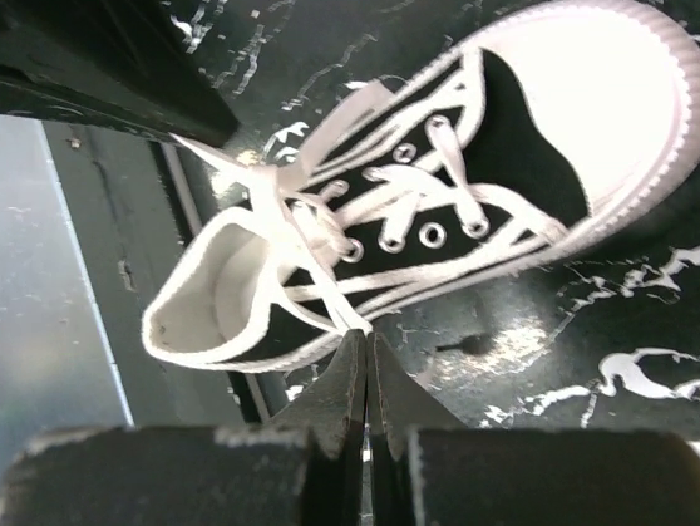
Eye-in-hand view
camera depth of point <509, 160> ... 7 in.
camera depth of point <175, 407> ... 14 in.
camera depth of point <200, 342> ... 10 in.
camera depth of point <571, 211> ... 6 in.
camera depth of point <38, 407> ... 19 in.
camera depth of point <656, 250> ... 7 in.
